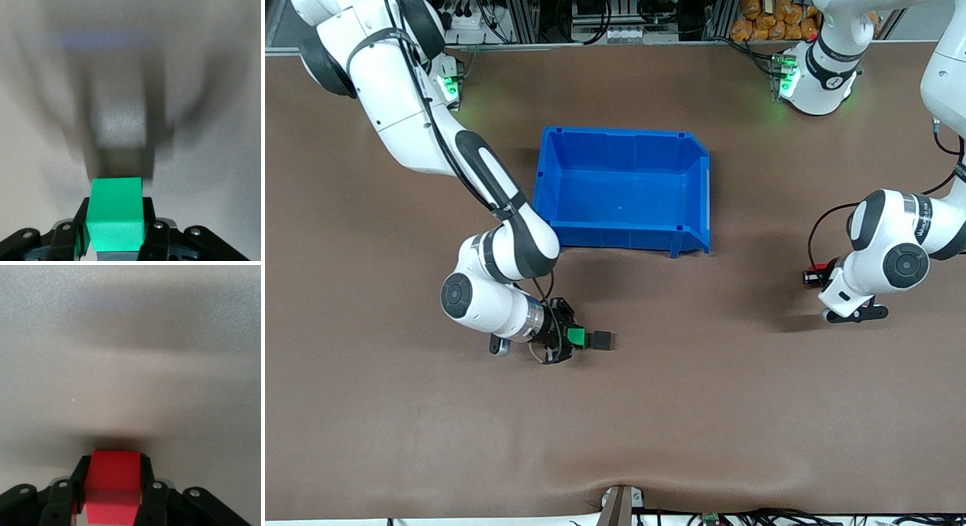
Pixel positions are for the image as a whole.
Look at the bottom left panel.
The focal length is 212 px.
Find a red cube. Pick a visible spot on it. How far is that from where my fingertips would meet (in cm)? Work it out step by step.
Where the fingertips would meet: pixel (115, 477), depth ~ 16.4 cm
Red cube: pixel (113, 485), depth ~ 12.7 cm
Forward = object depth - fingertip depth = 12.7 - 16.4 = -3.7 cm
Right of the fingertips ~ 0.2 cm
Down from the fingertips ~ -0.9 cm
Distance = sqrt(forward**2 + right**2 + down**2) = sqrt((-3.7)**2 + 0.2**2 + (-0.9)**2) = 3.8 cm
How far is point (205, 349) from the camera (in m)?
0.122
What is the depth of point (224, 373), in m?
0.127
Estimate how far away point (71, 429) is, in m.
0.151
